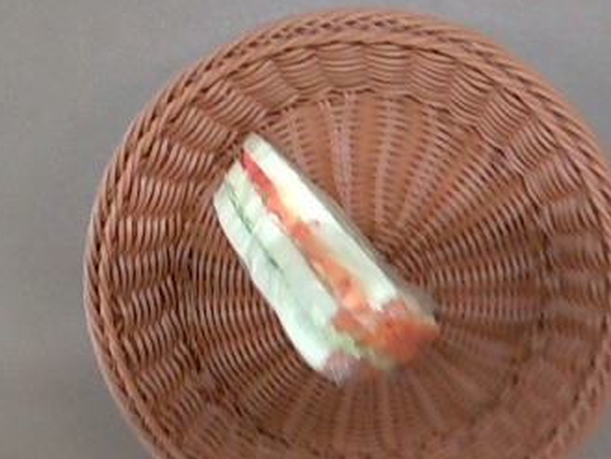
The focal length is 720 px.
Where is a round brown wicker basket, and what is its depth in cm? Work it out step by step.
Pixel: (149, 422)
Edges: (115, 399), (602, 156)
Apparent span = sqrt((602 - 115)^2 + (399 - 156)^2) = 544 px
Actual span ≈ 28.9 cm
Distance = focal length * actual span / apparent span = 720 * 28.9 / 544 = 38.2 cm
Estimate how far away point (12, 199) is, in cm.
42.9
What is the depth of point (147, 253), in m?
0.406
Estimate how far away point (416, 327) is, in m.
0.340
